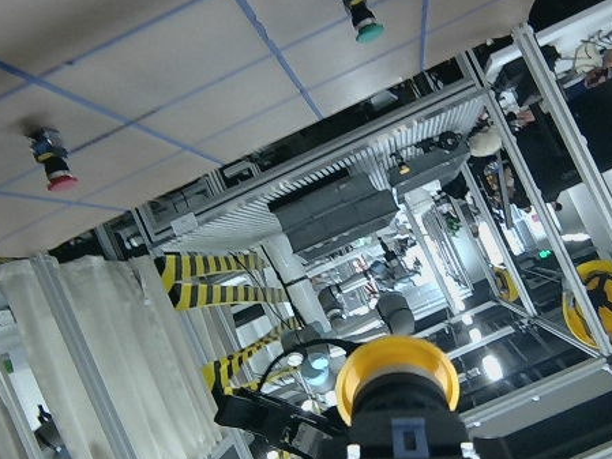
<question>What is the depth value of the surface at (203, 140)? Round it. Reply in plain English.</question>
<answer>In this image, the depth of the surface at (203, 140) is roughly 125 centimetres.</answer>
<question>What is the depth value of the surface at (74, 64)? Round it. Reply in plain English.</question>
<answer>In this image, the depth of the surface at (74, 64) is roughly 81 centimetres.</answer>
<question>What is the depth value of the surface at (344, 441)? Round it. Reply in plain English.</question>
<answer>In this image, the depth of the surface at (344, 441) is roughly 15 centimetres.</answer>
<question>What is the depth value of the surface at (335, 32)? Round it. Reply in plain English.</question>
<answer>In this image, the depth of the surface at (335, 32) is roughly 102 centimetres.</answer>
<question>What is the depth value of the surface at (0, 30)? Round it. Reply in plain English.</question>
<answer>In this image, the depth of the surface at (0, 30) is roughly 69 centimetres.</answer>
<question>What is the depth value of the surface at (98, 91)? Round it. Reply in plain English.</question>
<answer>In this image, the depth of the surface at (98, 91) is roughly 90 centimetres.</answer>
